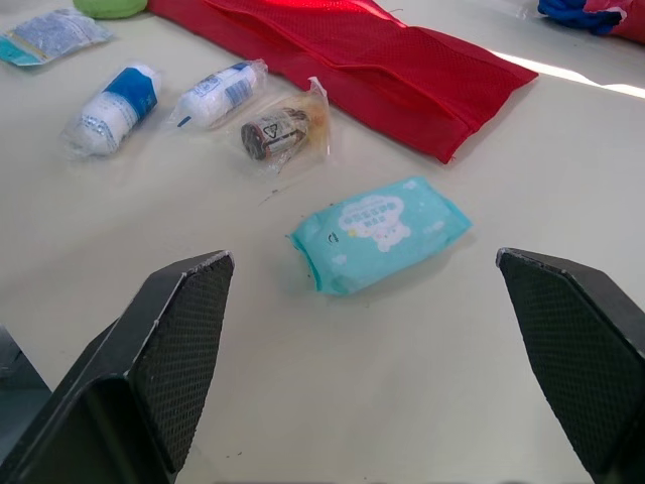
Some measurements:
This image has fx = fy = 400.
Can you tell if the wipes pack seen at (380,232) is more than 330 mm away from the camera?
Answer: nope
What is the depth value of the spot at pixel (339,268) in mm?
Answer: The z-distance from the camera to the spot at pixel (339,268) is 201 mm.
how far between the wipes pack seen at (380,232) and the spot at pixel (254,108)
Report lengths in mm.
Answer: The wipes pack seen at (380,232) and the spot at pixel (254,108) are 166 mm apart.
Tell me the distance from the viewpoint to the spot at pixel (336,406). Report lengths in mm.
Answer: The spot at pixel (336,406) has a depth from the camera of 171 mm.
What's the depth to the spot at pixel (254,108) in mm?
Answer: The spot at pixel (254,108) appears at a camera distance of 313 mm.
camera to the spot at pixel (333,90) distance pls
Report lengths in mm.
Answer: Measured from the camera, the spot at pixel (333,90) is 319 mm away.
